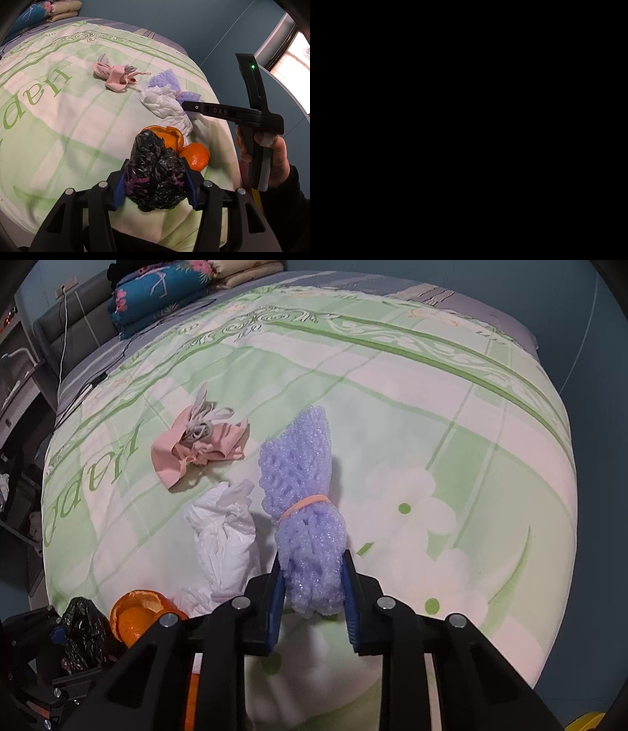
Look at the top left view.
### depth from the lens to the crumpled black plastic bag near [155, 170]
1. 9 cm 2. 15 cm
1

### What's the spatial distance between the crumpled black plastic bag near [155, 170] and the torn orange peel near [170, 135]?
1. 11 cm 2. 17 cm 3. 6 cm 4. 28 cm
3

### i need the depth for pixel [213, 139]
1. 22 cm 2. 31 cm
1

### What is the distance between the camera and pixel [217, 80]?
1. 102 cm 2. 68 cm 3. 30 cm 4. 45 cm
1

